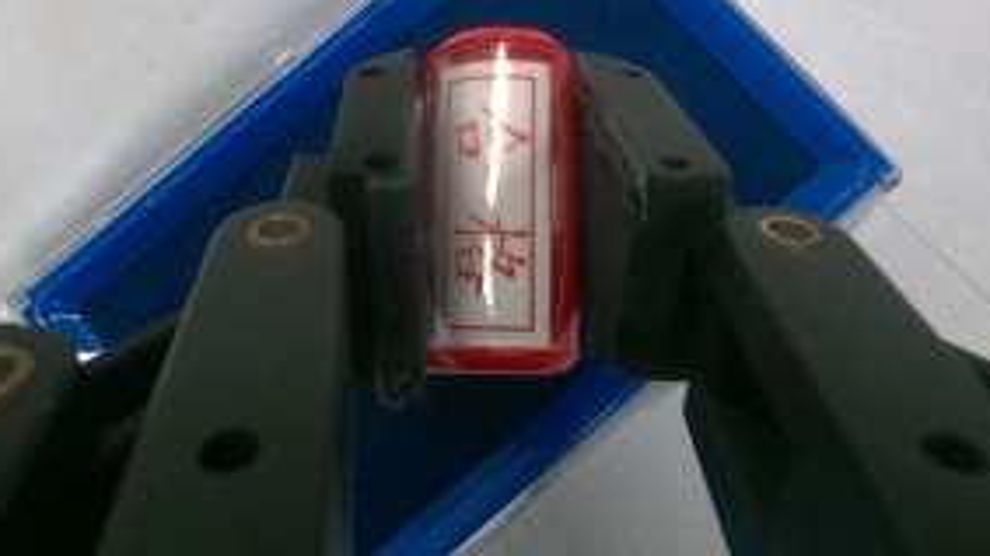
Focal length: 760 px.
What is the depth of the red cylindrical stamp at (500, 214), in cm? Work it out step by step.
Physical size ≈ 4.6 cm
Endpoints: (500, 29), (500, 368)
Apparent size = 368 - 29 = 339 px
Distance = focal length × physical size / apparent size = 760 × 4.6 / 339 = 10.3 cm
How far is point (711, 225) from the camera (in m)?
0.083
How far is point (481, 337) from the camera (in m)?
0.101
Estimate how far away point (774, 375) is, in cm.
6.7
